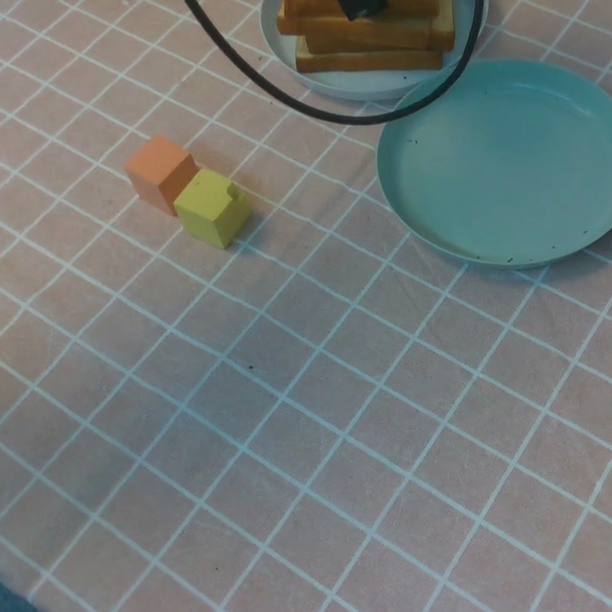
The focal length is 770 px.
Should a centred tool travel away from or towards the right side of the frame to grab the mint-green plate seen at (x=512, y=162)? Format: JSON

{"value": "towards"}

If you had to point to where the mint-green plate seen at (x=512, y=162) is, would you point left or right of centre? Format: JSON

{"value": "right"}

